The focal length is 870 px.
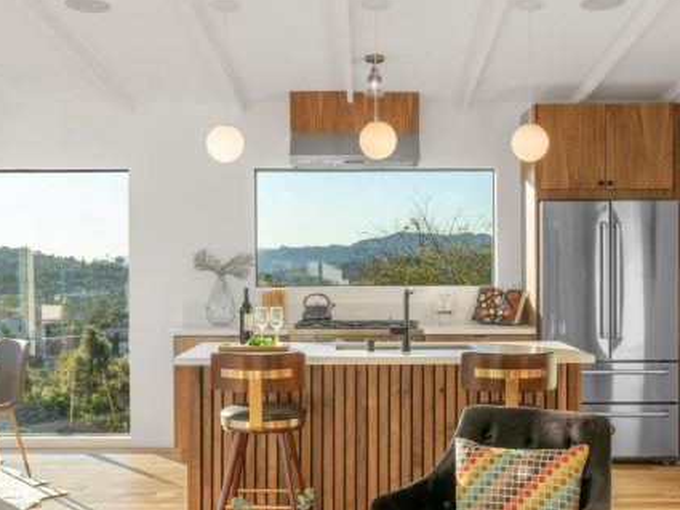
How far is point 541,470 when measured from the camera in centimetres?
287

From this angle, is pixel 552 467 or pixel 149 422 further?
pixel 149 422

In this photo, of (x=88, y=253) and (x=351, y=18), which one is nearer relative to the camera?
(x=351, y=18)

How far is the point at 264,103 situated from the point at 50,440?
314cm

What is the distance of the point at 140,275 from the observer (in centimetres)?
704

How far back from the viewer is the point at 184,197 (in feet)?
23.2

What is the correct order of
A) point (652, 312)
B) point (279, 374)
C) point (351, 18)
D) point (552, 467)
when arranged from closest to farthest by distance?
1. point (552, 467)
2. point (279, 374)
3. point (351, 18)
4. point (652, 312)

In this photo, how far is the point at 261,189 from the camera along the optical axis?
7.17 metres

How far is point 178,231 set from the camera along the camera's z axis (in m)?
7.05

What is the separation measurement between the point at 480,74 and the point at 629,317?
2.02 meters

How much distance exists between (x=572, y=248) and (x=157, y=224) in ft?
10.6

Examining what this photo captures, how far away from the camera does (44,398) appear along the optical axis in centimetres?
714

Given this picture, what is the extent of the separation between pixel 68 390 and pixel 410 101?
358cm

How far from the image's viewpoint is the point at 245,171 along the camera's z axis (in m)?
7.08

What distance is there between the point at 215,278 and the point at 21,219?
5.43 ft

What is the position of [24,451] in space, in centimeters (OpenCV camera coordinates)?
(-222, 139, 623)

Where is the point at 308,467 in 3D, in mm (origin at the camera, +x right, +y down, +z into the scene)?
(-167, 1116, 4591)

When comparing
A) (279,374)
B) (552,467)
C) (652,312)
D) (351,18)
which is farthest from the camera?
(652,312)

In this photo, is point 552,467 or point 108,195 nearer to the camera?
point 552,467

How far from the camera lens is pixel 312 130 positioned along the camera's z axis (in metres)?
6.66

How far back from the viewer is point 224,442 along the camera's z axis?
458 cm

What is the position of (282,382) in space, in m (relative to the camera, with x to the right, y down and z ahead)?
(-0.26, 0.59, 4.01)

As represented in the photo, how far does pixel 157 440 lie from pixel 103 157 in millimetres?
2295
